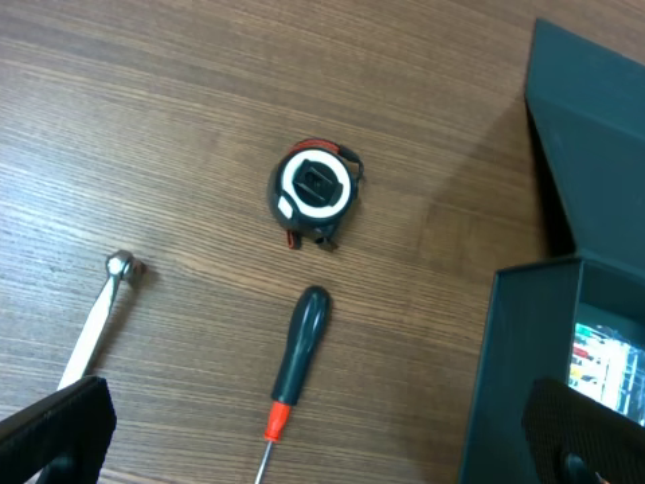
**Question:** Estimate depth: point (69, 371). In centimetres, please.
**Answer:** 25.0 centimetres

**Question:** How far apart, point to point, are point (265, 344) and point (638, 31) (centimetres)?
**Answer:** 46.0 centimetres

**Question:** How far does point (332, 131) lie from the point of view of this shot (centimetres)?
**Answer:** 32.6 centimetres

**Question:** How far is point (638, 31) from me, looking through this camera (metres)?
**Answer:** 0.421 metres

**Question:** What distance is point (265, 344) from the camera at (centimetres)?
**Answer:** 28.7 centimetres

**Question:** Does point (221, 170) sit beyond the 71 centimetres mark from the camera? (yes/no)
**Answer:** no

